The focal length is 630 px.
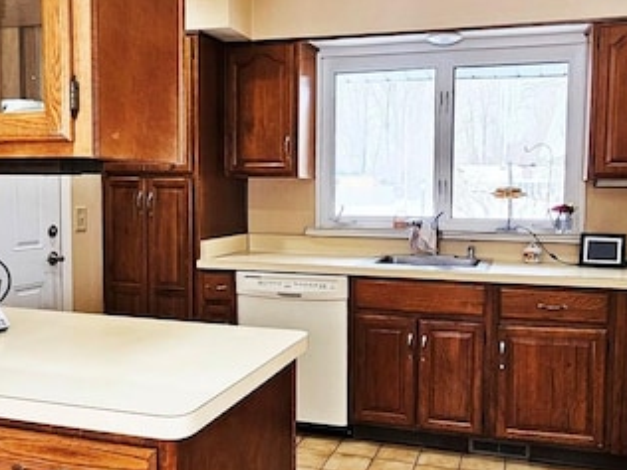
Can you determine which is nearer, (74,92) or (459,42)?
(74,92)

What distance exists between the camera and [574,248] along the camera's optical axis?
10.8ft

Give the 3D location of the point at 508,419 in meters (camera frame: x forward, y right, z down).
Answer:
(2.91, 0.91, 0.85)

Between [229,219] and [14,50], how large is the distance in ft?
8.00

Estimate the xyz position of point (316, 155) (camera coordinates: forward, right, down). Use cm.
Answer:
(378, 2, -48)

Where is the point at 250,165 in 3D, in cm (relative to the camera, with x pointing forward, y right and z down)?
(357, -35, -39)

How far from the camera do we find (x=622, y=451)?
2.77m

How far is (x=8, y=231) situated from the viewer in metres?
3.37

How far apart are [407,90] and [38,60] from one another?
268cm

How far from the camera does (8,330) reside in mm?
1700

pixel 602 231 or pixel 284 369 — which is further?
pixel 602 231

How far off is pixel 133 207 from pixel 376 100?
1516 millimetres

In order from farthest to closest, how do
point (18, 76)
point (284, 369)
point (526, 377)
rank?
1. point (526, 377)
2. point (284, 369)
3. point (18, 76)

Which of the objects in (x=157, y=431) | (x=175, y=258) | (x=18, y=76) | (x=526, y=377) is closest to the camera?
(x=157, y=431)

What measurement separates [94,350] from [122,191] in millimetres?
2189

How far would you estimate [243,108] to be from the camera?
354 cm

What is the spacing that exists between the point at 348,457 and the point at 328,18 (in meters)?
2.26

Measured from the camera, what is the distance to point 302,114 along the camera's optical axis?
11.6 ft

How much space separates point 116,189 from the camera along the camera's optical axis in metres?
3.56

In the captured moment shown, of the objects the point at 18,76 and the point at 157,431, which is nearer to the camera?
the point at 157,431

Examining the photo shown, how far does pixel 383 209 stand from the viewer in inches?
146

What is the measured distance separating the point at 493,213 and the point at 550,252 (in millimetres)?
379

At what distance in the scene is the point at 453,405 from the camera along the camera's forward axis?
299 centimetres
